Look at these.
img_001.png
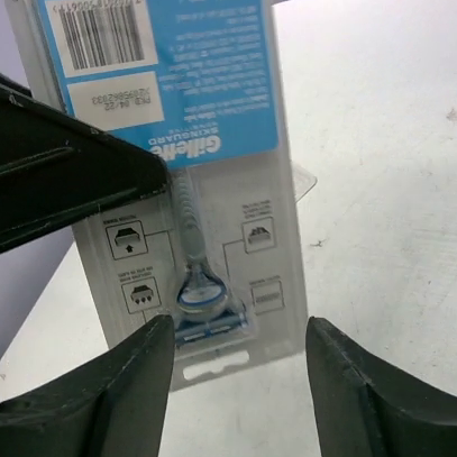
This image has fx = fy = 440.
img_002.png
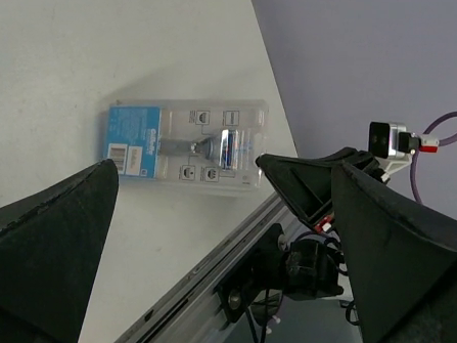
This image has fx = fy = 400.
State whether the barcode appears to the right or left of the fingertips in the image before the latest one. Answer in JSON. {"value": "left"}
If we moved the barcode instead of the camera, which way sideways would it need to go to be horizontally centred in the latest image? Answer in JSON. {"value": "right"}
